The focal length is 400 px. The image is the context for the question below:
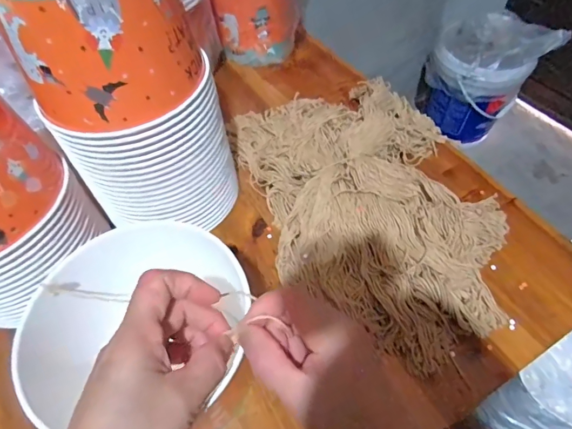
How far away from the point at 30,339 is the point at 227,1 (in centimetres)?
55.2

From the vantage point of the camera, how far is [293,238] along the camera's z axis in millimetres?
441

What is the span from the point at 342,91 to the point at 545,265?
0.382 metres

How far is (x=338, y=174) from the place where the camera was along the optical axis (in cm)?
46.6

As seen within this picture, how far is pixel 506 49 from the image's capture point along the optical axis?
44.60 inches

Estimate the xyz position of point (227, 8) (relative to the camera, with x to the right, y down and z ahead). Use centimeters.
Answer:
(-9.3, -32.9, 63.5)

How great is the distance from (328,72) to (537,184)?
1.062 metres

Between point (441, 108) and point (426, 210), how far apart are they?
1.151 metres

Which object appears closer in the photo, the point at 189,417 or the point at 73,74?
the point at 189,417

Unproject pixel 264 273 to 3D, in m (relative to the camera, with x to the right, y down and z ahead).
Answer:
(-0.024, 0.067, 0.455)

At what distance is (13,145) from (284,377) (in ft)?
0.972

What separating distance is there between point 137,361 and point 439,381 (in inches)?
11.22

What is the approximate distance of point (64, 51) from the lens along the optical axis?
0.291 metres

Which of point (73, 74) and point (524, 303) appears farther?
point (524, 303)

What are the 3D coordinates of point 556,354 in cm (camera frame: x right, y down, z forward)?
(44.2, 22.8, 63.1)

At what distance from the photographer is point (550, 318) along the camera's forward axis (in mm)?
391

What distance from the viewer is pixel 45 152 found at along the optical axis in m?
0.387

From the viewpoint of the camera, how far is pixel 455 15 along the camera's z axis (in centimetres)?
127.3

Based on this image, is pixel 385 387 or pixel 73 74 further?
pixel 385 387

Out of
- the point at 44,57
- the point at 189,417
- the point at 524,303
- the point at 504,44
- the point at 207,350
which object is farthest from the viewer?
the point at 504,44

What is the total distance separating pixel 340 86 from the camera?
641mm

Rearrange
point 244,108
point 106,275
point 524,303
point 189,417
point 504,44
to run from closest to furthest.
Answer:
point 189,417 → point 106,275 → point 524,303 → point 244,108 → point 504,44

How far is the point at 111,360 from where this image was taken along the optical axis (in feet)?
0.670
